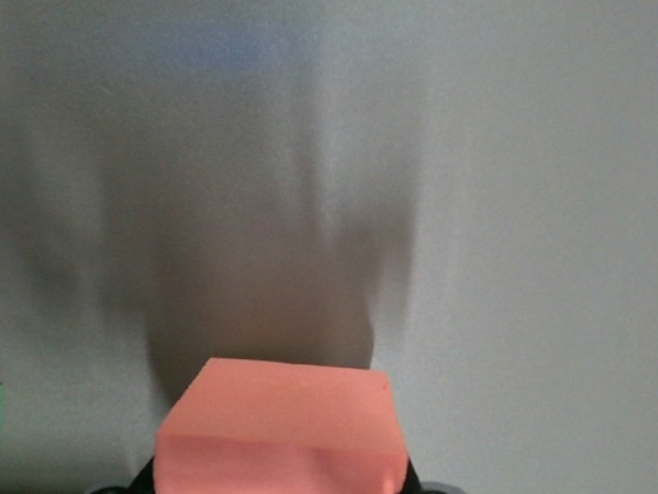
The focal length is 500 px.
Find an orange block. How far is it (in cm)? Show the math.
Pixel: (280, 458)
Edge pixels: (154, 470), (405, 473)
Size in the image = sqrt((405 - 154)**2 + (473 - 470)**2) = 251 px
Physical size ~ 6.0 cm
Depth = focal length * physical size / size in the image = 500 * 6.0 / 251 = 12.0 cm
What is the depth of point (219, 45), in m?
0.14
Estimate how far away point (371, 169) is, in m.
0.16
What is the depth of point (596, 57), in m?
0.16
